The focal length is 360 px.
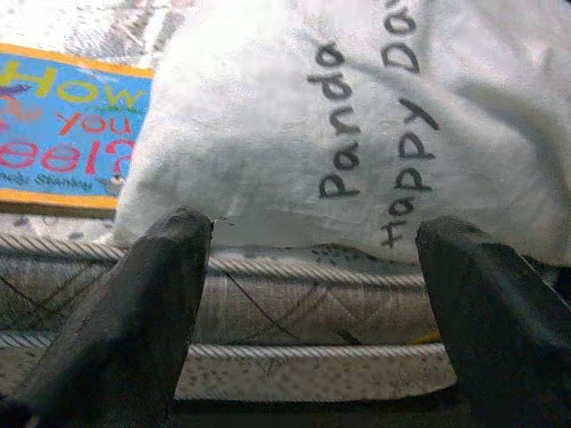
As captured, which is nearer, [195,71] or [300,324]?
[195,71]

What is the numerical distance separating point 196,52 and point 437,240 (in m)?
0.182

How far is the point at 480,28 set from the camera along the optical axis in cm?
20.6

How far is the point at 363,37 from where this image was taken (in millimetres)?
200

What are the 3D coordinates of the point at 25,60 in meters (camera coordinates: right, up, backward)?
(-0.233, 0.135, -0.326)

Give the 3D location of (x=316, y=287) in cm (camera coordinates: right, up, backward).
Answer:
(2.0, -5.2, -24.9)

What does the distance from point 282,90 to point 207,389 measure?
0.917 feet

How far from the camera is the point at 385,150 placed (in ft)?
0.649

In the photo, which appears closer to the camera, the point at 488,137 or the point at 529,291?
the point at 529,291

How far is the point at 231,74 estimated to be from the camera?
0.201 meters

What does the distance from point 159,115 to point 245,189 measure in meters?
0.066

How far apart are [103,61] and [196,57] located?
20.0 cm

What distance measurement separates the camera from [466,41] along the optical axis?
0.662ft

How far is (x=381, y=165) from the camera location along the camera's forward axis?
0.659 feet

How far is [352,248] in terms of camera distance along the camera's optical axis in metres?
0.261

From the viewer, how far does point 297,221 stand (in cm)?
22.2

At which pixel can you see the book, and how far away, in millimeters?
(62, 134), 274 millimeters

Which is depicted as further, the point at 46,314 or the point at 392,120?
the point at 46,314
